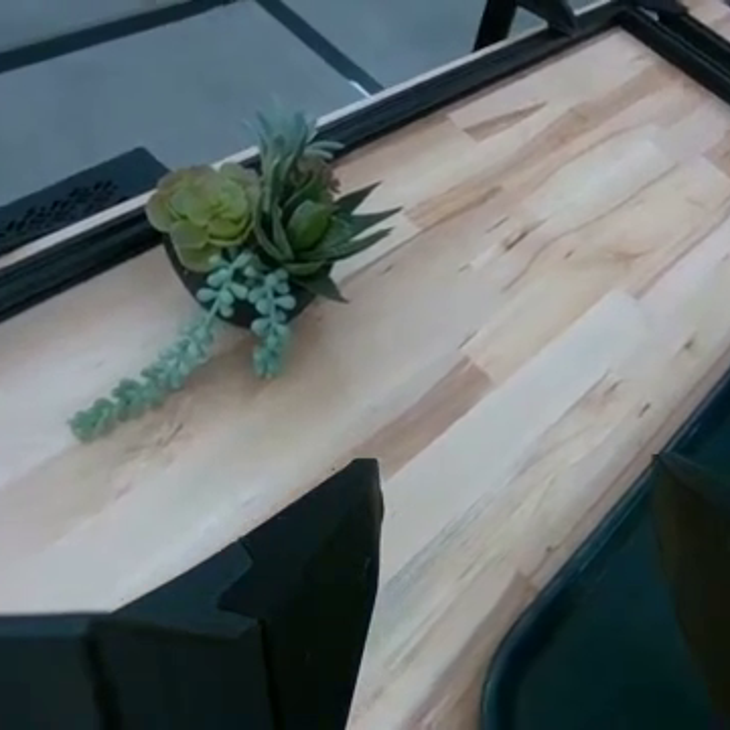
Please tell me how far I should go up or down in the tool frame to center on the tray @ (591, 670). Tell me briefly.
It's 22.4 cm down in the gripper's frame.

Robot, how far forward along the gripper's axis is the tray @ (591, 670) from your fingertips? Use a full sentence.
Ignoring sideways offset, the tray is ahead of the fingertips along the gripper's pointing direction by 18.8 cm.

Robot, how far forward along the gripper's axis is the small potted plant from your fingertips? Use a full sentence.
Ignoring sideways offset, the small potted plant is ahead of the fingertips along the gripper's pointing direction by 27.0 cm.

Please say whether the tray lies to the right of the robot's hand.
yes

